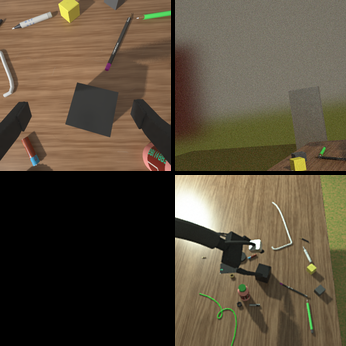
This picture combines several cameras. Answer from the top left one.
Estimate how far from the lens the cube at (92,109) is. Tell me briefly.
Looks like 14.8 cm.

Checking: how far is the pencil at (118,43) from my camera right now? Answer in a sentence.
It's about 23.0 cm away.

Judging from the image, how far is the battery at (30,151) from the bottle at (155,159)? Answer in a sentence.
My estimate is 17.7 cm.

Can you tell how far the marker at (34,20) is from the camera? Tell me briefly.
Roughly 24.6 cm.

